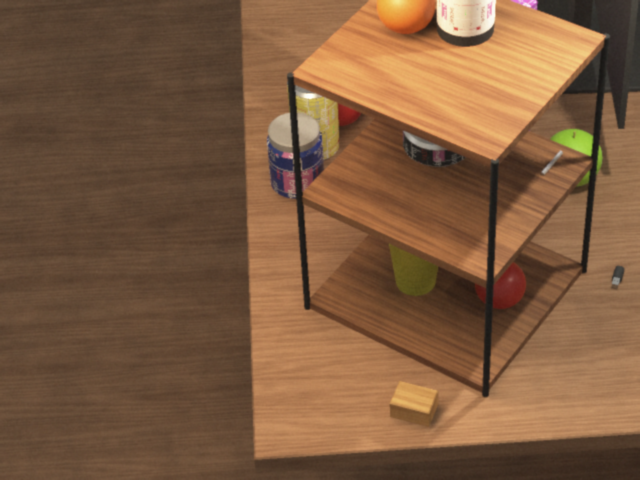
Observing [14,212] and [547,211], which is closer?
[547,211]

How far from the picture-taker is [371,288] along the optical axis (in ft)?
7.121

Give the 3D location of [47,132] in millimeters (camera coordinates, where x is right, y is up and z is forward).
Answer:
(-536, 212, 3377)

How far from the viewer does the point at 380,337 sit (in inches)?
83.22

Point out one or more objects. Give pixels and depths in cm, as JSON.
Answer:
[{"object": "block", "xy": [414, 404], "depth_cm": 201.7}]

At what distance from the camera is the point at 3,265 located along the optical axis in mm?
3126

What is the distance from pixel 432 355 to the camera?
2088mm

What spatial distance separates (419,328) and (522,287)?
0.447 feet

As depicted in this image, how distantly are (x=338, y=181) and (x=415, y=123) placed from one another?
0.762 ft

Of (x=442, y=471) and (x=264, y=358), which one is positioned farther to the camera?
(x=442, y=471)

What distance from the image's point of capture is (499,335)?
6.909 ft

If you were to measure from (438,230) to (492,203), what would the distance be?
0.535 ft

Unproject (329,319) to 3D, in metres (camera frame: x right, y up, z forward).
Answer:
(0.012, -0.100, 2.153)

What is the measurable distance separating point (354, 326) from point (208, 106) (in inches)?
53.44

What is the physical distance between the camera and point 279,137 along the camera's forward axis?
224.8cm

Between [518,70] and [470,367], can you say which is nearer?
[518,70]

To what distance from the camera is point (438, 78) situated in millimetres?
1881

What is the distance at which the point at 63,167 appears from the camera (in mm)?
3304
